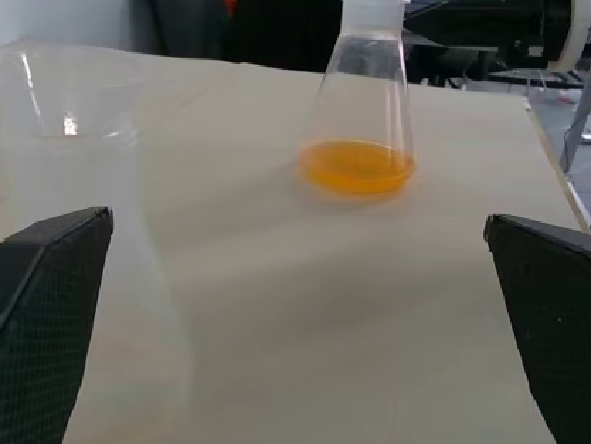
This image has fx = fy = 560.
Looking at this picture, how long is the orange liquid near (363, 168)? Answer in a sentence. It's 8.1 cm long.
